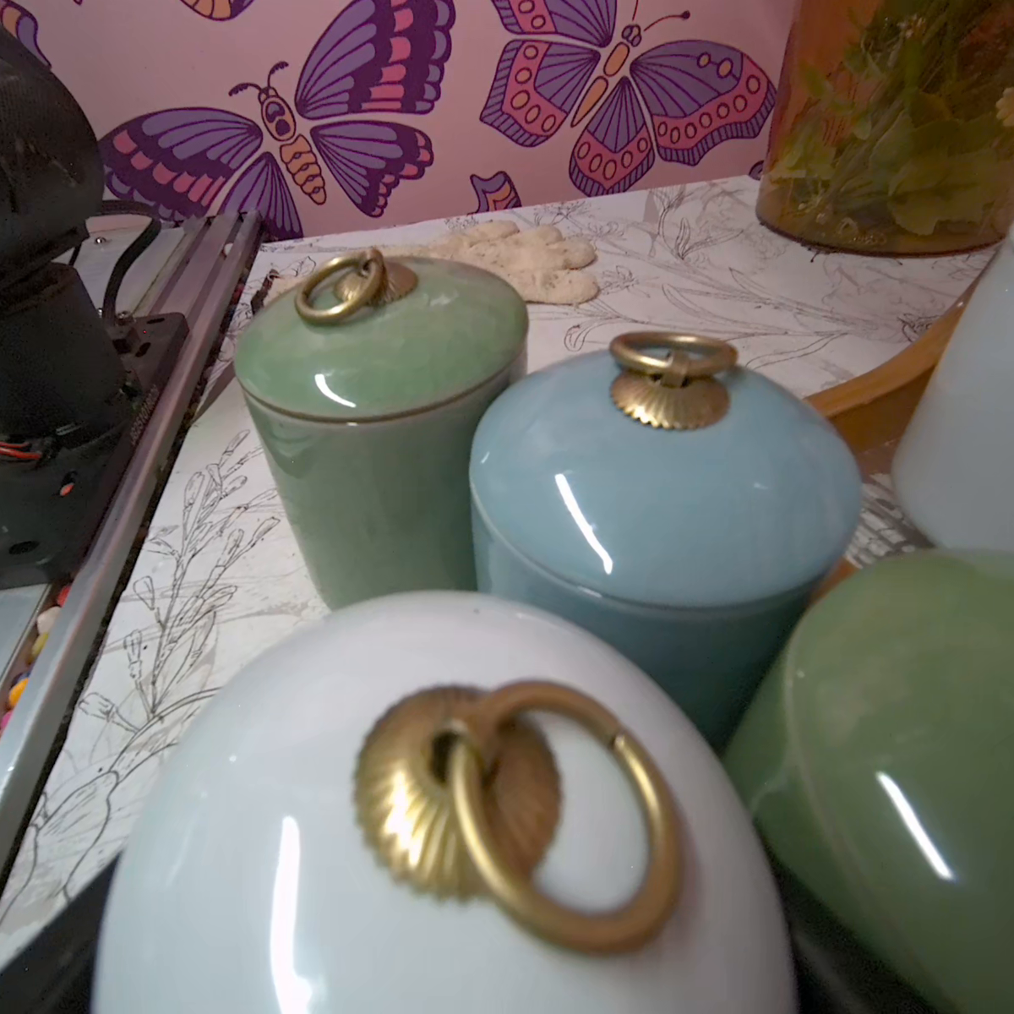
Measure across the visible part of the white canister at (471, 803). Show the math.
Real size ~ 7.0 cm
Edge pixels: (147, 803), (740, 803)
Apparent size = 740 - 147 = 593 px
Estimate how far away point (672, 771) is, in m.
0.065
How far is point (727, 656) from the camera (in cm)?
9.9
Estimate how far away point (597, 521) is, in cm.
9.9
